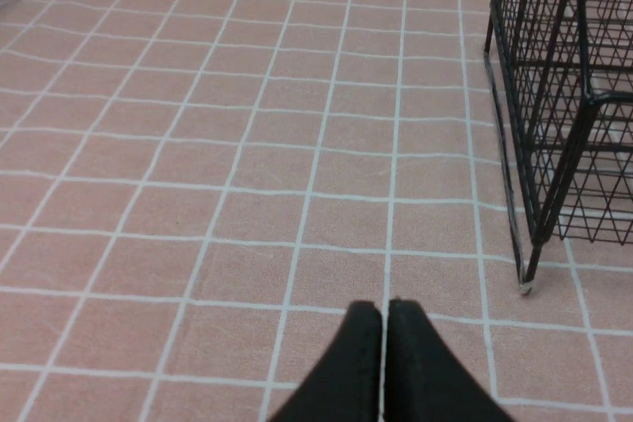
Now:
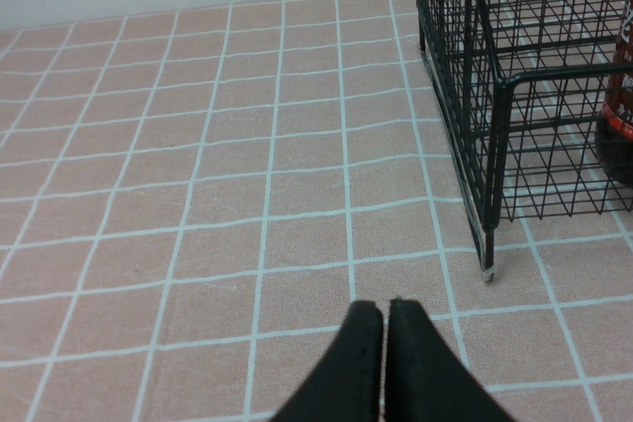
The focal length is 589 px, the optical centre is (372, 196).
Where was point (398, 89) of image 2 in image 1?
[456, 87]
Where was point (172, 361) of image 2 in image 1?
[202, 317]
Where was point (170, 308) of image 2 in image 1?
[206, 265]
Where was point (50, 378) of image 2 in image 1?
[81, 313]
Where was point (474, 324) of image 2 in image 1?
[505, 334]
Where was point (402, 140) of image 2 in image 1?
[453, 139]
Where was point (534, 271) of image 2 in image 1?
[572, 292]
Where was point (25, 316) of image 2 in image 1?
[63, 247]
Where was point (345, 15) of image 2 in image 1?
[412, 3]
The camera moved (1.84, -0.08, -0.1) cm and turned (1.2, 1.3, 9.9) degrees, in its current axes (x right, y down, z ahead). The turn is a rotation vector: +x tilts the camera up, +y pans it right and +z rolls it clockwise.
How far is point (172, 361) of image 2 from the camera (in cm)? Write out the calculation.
Match in image 1: (202, 317)
Lens distortion: small
With the camera's turn undone = (202, 317) rotated by (-1.2, -1.3, -9.9) degrees = (211, 360)
Shift in x = 211 - 172 = 39 px
Pixels from centre = 211 - 372 = -161 px
Depth = (focal length × move right - pixels from centre × move ahead) / shift = (589 × 1.84 - (-161) × (-0.1)) / 39 = (1083.76 - 16.1) / 39 = 1067.66 / 39 = 27.4 cm
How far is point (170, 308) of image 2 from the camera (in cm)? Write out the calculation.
Match in image 1: (206, 265)
Lens distortion: small
With the camera's turn undone = (206, 265) rotated by (-1.2, -1.3, -9.9) degrees = (207, 307)
Shift in x = 207 - 170 = 37 px
Pixels from centre = 207 - 372 = -165 px
Depth = (focal length × move right - pixels from centre × move ahead) / shift = (589 × 1.84 - (-165) × (-0.1)) / 37 = (1083.76 - 16.5) / 37 = 1067.26 / 37 = 28.8 cm
